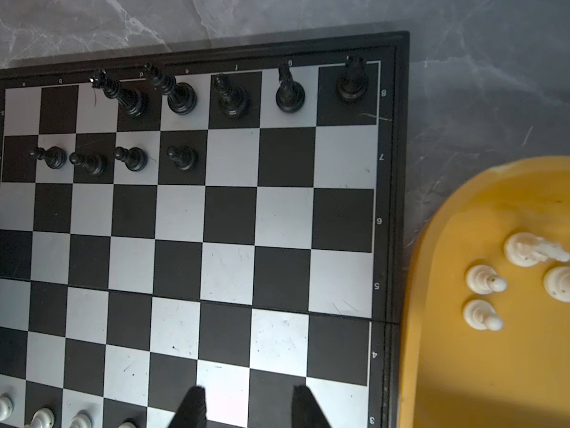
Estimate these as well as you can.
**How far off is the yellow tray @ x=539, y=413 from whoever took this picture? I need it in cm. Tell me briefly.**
From where the picture was taken, the yellow tray @ x=539, y=413 is about 19.3 centimeters away.

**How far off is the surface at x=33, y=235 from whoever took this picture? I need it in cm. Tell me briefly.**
From where the picture was taken, the surface at x=33, y=235 is about 22.4 centimeters away.

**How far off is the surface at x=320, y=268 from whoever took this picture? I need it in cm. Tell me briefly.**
From where the picture was taken, the surface at x=320, y=268 is about 19.6 centimeters away.

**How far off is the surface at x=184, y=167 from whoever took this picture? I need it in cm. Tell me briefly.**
From where the picture was taken, the surface at x=184, y=167 is about 20.4 centimeters away.

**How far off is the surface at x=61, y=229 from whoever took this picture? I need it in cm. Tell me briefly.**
From where the picture was taken, the surface at x=61, y=229 is about 22.1 centimeters away.

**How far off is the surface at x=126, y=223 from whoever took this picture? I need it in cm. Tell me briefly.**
From where the picture was taken, the surface at x=126, y=223 is about 21.4 centimeters away.

